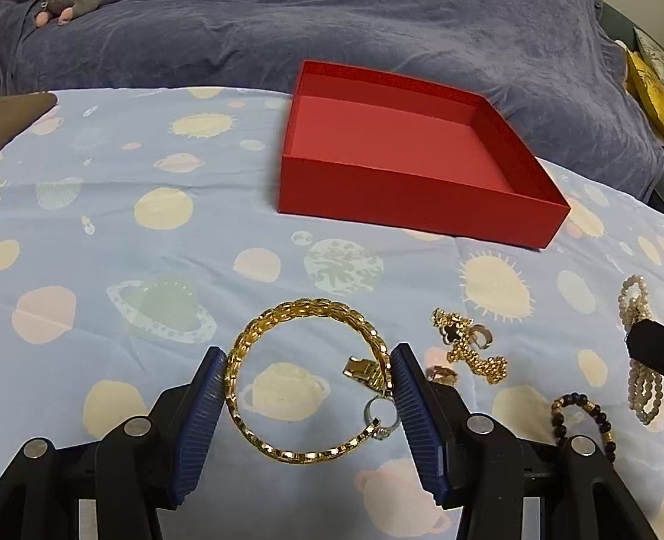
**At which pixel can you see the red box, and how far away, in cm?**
x=403, y=157, 35.8 centimetres

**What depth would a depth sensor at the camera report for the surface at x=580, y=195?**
40.8 centimetres

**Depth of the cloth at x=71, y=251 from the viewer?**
20.4 centimetres

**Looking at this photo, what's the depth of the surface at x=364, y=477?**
15.3 centimetres

